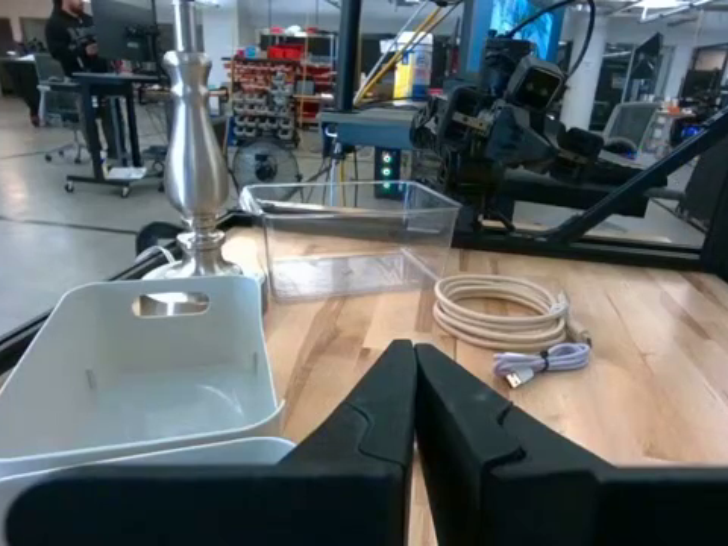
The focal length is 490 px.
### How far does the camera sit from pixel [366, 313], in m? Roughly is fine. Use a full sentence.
The range from the camera to pixel [366, 313] is 0.58 m.

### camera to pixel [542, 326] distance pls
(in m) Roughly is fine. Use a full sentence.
From where the picture was taken, pixel [542, 326] is about 0.54 m away.

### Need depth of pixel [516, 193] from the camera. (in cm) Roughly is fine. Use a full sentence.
Pixel [516, 193] appears at a camera distance of 84 cm.

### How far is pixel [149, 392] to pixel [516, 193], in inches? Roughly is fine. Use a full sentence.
Pixel [149, 392] and pixel [516, 193] are 26 in apart.

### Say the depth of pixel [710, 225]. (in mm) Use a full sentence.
The distance from the camera to pixel [710, 225] is 783 mm.

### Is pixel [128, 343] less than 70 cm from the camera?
Yes

